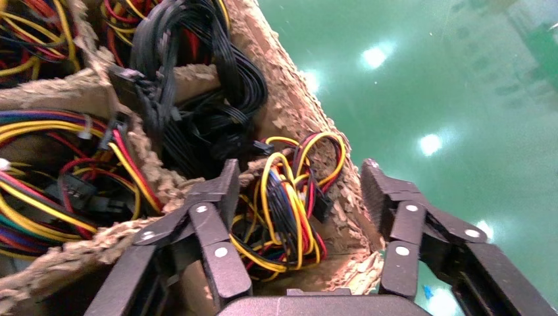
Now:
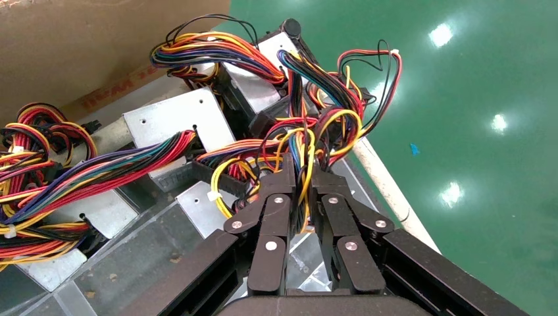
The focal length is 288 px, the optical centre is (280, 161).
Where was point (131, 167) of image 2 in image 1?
out of view
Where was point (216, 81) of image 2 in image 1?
out of view
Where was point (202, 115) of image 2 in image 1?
out of view
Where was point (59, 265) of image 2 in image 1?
out of view
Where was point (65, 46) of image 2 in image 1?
out of view
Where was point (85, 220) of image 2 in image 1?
out of view
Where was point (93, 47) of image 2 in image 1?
out of view
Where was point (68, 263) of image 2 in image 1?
out of view
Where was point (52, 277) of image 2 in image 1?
out of view
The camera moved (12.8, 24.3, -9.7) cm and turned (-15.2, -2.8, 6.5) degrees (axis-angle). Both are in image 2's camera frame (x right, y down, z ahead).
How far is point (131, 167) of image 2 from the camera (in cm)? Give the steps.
Match in image 1: out of view, so can't triangulate
Depth by eye ≈ 20.8 cm
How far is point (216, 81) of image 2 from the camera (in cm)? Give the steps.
Match in image 1: out of view, so can't triangulate
Depth by eye ≈ 31.8 cm
